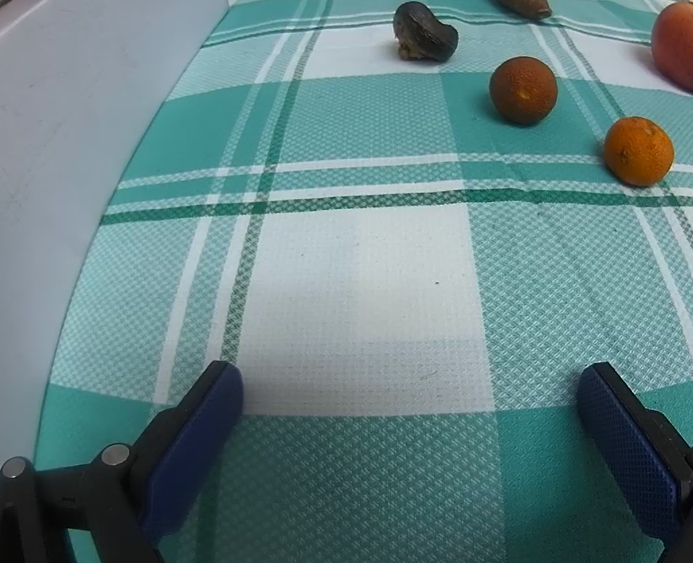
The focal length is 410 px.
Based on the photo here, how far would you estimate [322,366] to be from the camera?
4.75 inches

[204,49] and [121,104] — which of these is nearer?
[121,104]

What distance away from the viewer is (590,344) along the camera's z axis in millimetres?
110

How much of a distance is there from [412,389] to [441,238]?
2.16 inches

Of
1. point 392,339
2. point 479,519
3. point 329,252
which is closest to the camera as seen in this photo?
point 479,519

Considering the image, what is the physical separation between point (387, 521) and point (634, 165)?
0.156 metres

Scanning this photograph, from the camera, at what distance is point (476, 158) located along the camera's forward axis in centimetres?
15.9

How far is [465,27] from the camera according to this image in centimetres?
23.2

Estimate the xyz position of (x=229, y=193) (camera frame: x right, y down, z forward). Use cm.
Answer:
(-5.0, -3.6, 16.8)

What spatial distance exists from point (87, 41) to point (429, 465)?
217mm

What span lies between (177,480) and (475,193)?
13.5 centimetres

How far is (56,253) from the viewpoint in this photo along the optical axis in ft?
0.460

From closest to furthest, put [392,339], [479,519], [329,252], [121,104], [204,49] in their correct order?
[479,519]
[392,339]
[329,252]
[121,104]
[204,49]

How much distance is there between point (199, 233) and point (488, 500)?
136 mm

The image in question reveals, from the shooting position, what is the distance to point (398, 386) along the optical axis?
4.49 inches

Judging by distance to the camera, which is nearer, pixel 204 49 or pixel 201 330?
pixel 201 330

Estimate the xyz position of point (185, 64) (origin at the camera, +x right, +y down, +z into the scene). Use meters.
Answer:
(-0.118, -0.147, 0.247)

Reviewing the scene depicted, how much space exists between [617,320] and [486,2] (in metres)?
0.278

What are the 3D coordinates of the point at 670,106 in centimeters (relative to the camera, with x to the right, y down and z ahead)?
(18.4, -10.0, 16.9)

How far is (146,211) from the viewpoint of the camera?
17.0cm

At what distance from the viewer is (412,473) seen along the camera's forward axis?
0.328ft

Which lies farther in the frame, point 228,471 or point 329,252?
point 329,252

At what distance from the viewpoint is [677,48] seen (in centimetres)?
16.4
